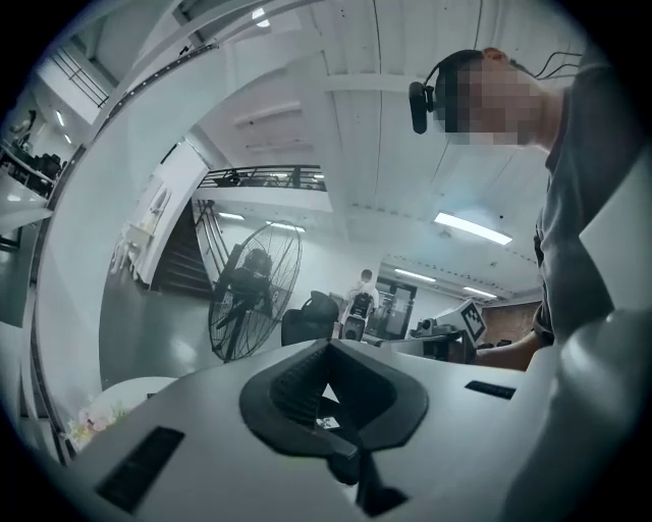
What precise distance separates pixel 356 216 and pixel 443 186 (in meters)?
1.509

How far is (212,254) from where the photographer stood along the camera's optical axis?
3115 millimetres

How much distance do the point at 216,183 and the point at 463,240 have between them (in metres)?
6.723

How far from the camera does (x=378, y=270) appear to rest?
11.214 ft

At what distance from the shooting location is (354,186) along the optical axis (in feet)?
7.319

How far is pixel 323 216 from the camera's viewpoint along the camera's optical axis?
308.9cm

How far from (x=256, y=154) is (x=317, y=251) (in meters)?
5.235

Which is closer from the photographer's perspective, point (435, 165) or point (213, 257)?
point (435, 165)

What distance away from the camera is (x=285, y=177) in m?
3.678

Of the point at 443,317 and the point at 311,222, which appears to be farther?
the point at 311,222

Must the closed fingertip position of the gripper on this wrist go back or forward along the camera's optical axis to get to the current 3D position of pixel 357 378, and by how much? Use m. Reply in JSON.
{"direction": "back", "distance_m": 0.035}

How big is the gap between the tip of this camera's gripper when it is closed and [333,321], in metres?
0.928

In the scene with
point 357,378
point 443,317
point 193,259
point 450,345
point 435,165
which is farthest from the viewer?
point 193,259

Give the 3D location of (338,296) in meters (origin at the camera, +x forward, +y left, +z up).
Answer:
(3.345, -0.311, -0.767)

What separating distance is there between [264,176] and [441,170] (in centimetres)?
403.3

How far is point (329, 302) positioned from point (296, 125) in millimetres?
5299

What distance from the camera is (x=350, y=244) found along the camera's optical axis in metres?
3.650

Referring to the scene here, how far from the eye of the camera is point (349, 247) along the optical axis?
3.635 meters

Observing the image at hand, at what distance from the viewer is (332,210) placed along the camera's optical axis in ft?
8.764

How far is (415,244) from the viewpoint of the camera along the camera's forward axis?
3.098 m

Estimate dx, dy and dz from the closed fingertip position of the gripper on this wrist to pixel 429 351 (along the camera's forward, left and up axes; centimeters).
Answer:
(6.2, -13.8, -7.2)

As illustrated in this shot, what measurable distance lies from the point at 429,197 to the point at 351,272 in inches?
85.44

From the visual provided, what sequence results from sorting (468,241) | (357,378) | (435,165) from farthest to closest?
(468,241), (435,165), (357,378)

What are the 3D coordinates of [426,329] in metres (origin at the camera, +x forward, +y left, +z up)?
(0.234, -0.182, -0.123)

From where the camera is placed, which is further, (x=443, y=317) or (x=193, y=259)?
(x=193, y=259)

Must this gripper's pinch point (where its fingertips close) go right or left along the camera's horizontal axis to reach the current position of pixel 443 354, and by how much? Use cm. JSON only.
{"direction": "right", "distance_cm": 17.1}

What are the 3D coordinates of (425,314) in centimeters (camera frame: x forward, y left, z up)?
(467.8, -352.2, -185.7)
